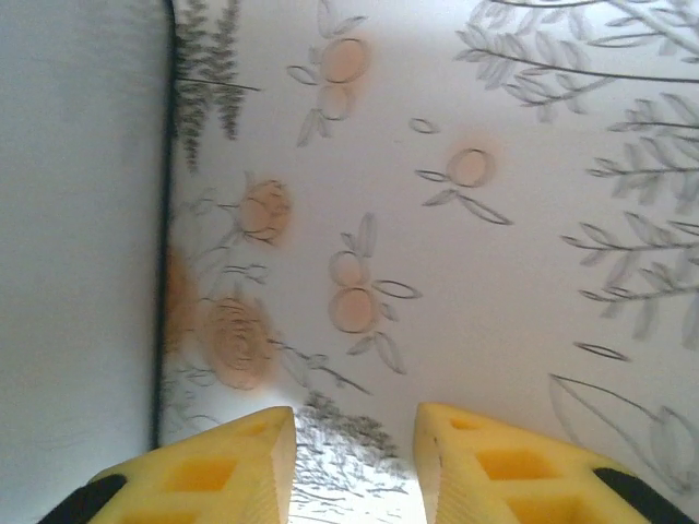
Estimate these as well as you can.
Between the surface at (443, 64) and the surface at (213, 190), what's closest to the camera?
the surface at (443, 64)

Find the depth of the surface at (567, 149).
about 3.1 in

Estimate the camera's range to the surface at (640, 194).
about 2.9 in

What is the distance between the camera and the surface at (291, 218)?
about 4.5 in

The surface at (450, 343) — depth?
about 3.6 in

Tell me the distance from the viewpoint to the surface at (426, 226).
about 3.7 in

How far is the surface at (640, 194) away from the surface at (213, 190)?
about 4.3 in

